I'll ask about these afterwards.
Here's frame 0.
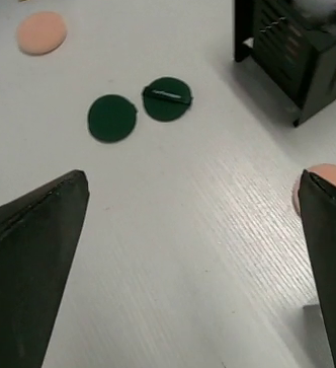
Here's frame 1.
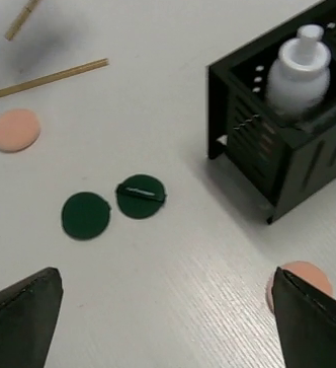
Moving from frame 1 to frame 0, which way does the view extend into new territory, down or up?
down
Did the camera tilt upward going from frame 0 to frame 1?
yes
